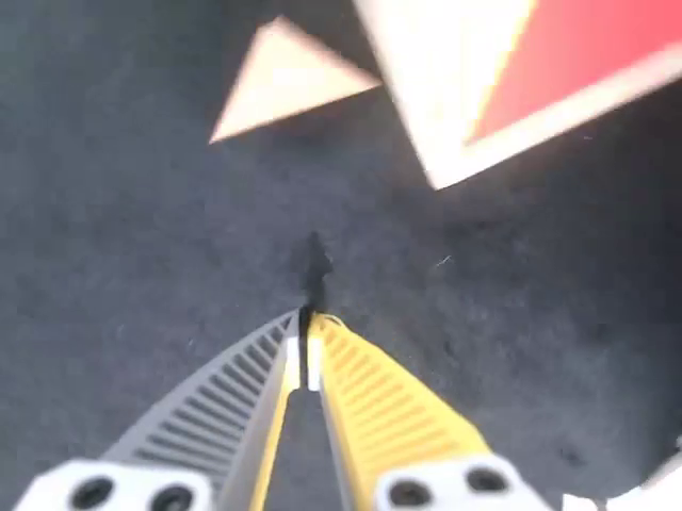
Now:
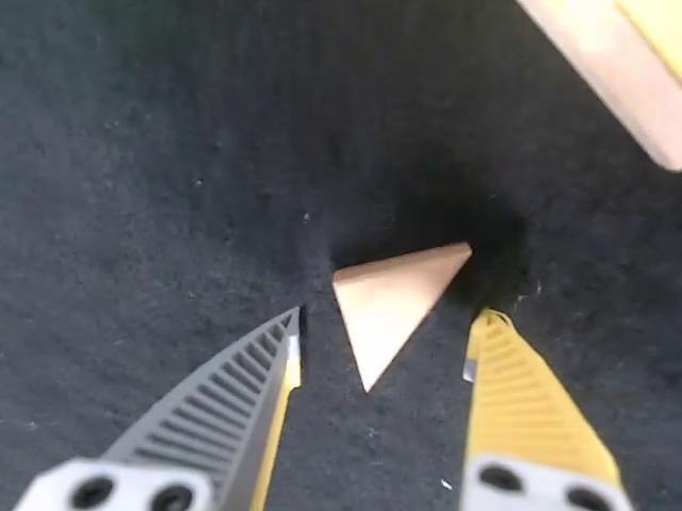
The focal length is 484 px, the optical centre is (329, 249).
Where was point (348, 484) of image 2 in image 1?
[140, 372]
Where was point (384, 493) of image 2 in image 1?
[169, 383]
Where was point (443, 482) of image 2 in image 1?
hidden
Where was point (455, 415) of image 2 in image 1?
[245, 327]
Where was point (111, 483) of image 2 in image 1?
on the gripper
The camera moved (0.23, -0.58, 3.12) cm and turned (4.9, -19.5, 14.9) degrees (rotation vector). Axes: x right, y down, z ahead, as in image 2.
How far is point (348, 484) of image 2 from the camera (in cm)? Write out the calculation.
Match in image 1: (140, 372)
Lens distortion: small
Corrected for the turn = (140, 372) rotated by (-4.9, 19.5, -14.9) degrees = (350, 431)
Disparity in y = 431 - 484 = -53 px
Pixels from centre = 431 - 249 = 182 px
Depth = (focal length · move down - pixels from centre · move ahead) / disparity = (484 · (-0.58) - 182 · 3.12) / (-53) = (-280.72 - 567.84) / (-53) = -848.56 / (-53) = 16.0 cm
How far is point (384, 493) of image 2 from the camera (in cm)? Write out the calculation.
Match in image 1: (169, 383)
Lens distortion: small
Corrected for the turn = (169, 383) rotated by (-4.9, 19.5, -14.9) degrees = (380, 438)
Disparity in y = 438 - 493 = -55 px
Pixels from centre = 438 - 249 = 189 px
Depth = (focal length · move down - pixels from centre · move ahead) / disparity = (484 · (-0.58) - 189 · 3.12) / (-55) = (-280.72 - 589.68) / (-55) = -870.4 / (-55) = 15.8 cm
